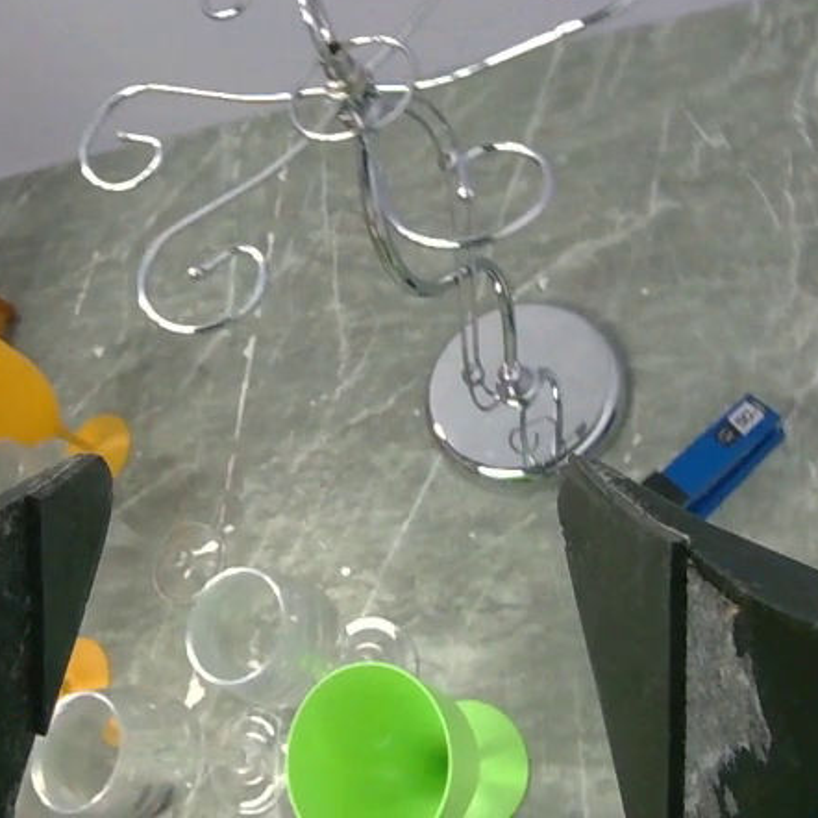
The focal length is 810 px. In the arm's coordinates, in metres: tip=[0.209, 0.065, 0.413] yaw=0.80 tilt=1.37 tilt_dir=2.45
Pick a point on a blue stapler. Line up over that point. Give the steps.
Blue stapler: at (717, 461)
Spot straight below the gripper: (615, 689)
Error right in the picture ≈ 0.081 m
Error up in the picture ≈ 0.119 m
Picture right, in the arm's axes = (cos(yaw), sin(yaw)) = (cos(0.80), sin(0.80)) = (0.697, 0.717)
Picture up, in the arm's axes = (-sin(yaw), cos(yaw)) = (-0.717, 0.697)
Move = error right × picture right + error up × picture up = 0.081 × (0.697, 0.717) + 0.119 × (-0.717, 0.697) = (-0.029, 0.141) m
New position = tip + move = (0.209, 0.065) + (-0.029, 0.141) = (0.180, 0.206) m
Length of the move = √((-0.029)² + 0.141²) = 0.144 m
Lined up before moving (within 0.02 m)? 0.144 ≥ 0.02, so no
